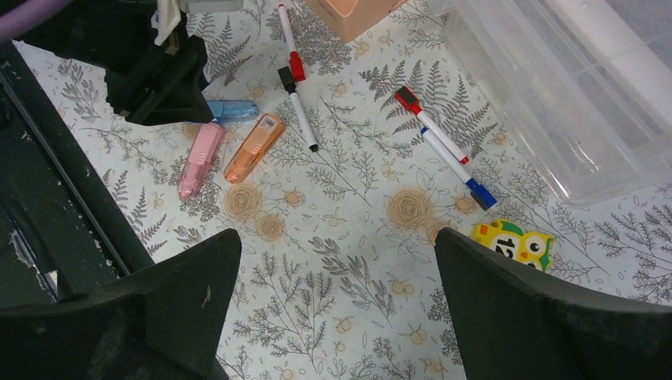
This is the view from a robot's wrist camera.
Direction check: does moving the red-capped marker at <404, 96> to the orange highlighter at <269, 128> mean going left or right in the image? left
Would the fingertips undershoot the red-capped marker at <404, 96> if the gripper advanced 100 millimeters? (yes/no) yes
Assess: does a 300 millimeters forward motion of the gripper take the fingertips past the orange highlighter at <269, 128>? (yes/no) yes
